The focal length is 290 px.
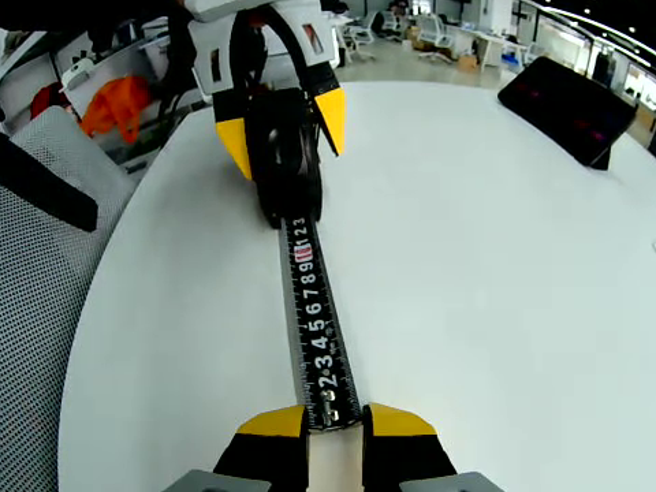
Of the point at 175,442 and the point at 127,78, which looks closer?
the point at 175,442

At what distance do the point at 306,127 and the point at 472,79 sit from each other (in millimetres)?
3709

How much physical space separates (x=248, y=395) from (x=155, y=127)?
1.449m

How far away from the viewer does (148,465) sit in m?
0.101

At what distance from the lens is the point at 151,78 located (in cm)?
91.9

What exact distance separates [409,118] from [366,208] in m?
0.185

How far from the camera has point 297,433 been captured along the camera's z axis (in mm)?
76

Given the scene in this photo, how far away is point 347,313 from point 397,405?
59mm

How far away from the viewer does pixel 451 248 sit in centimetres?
18.7

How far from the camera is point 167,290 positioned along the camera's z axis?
182mm

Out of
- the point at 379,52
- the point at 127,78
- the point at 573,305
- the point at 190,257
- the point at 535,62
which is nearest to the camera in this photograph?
the point at 573,305

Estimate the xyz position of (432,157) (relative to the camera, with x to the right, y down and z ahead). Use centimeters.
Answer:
(10.2, -8.8, 26.3)

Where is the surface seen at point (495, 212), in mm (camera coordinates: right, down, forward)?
(136, -29, 208)

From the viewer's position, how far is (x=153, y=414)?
0.122 m

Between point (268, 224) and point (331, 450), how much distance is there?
0.161 m

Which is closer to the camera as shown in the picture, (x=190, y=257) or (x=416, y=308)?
(x=416, y=308)

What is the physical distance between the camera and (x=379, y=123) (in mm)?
320

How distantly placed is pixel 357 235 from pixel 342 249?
0.053ft

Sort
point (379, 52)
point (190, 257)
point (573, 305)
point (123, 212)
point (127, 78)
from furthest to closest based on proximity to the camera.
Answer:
point (379, 52) > point (127, 78) > point (123, 212) > point (190, 257) > point (573, 305)

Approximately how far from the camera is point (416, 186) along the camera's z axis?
0.768ft

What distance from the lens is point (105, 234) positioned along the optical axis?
24.4cm

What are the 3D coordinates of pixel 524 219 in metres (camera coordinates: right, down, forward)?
(0.163, -0.025, 0.201)
